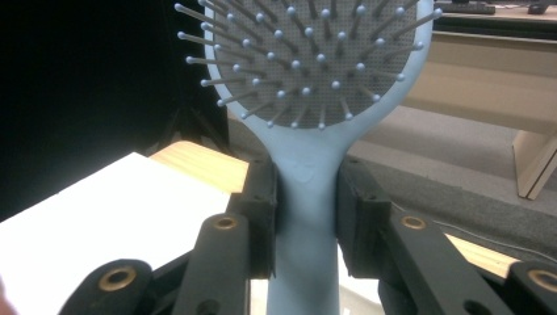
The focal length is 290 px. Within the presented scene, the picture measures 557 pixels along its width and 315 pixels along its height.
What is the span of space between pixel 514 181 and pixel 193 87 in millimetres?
1736

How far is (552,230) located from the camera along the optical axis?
4.122 feet

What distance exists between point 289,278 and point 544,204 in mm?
1802

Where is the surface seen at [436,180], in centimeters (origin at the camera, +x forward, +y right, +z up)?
(152.6, 85.3, -12.4)

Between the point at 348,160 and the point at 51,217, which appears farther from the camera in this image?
the point at 51,217

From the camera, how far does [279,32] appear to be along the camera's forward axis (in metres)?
0.077

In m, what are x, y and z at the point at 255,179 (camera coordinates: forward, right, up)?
(0.087, -0.007, -0.007)

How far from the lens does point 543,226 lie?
1.273 m

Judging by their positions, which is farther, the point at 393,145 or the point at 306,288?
the point at 393,145

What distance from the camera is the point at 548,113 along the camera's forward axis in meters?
1.202

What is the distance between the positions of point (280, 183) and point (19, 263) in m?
0.365

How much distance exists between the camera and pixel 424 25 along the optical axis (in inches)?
3.02

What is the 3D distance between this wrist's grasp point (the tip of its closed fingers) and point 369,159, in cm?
170.3

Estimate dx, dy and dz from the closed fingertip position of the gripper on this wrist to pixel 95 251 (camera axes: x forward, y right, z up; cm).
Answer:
(20.5, -21.4, -9.9)

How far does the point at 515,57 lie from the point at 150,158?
1444 mm

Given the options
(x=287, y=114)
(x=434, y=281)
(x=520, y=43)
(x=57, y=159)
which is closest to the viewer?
(x=434, y=281)

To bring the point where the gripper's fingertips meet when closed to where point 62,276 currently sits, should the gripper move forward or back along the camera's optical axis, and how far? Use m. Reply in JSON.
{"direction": "forward", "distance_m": 0.179}

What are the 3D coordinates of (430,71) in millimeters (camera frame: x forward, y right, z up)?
(1375, 737, 417)

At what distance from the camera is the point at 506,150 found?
1.781 meters

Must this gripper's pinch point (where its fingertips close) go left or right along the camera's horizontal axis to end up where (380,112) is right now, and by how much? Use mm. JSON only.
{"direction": "right", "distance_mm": 21}

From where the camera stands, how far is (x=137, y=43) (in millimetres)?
1088

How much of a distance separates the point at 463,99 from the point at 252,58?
5.198 ft

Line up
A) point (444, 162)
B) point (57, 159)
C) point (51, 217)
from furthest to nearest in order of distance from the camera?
1. point (444, 162)
2. point (57, 159)
3. point (51, 217)

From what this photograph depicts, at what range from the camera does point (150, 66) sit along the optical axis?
1163 mm

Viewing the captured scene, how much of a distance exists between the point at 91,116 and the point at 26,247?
2.786ft

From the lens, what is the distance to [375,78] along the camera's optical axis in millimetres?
81

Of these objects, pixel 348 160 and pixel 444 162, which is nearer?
pixel 348 160
